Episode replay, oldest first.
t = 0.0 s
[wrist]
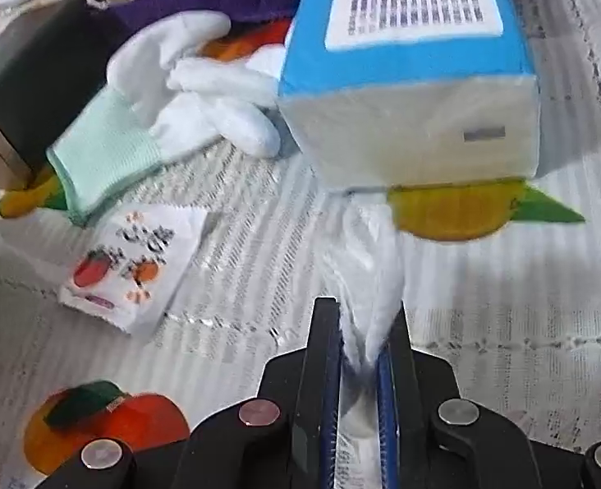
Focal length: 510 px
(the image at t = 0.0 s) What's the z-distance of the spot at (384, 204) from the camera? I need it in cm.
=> approx. 20 centimetres
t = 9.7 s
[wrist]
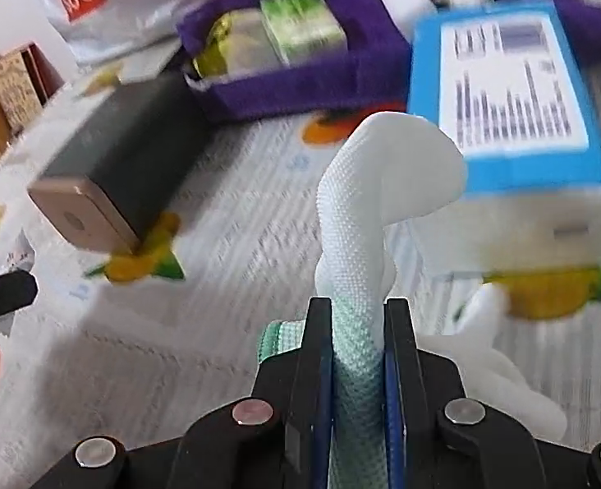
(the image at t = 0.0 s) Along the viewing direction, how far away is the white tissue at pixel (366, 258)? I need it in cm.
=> approx. 13 centimetres
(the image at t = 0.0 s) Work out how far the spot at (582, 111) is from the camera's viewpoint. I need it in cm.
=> approx. 19 centimetres
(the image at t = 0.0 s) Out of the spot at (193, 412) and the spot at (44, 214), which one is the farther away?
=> the spot at (44, 214)
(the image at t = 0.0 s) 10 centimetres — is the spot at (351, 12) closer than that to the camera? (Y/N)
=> N
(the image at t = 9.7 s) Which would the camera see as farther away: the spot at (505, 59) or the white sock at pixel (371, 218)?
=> the spot at (505, 59)
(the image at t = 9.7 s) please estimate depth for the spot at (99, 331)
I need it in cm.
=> approx. 29 centimetres
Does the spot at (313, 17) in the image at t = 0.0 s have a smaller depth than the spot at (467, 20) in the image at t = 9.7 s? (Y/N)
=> Y
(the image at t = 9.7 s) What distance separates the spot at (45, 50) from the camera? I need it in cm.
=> approx. 87 centimetres
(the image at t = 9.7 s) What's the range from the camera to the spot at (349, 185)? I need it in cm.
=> approx. 12 centimetres
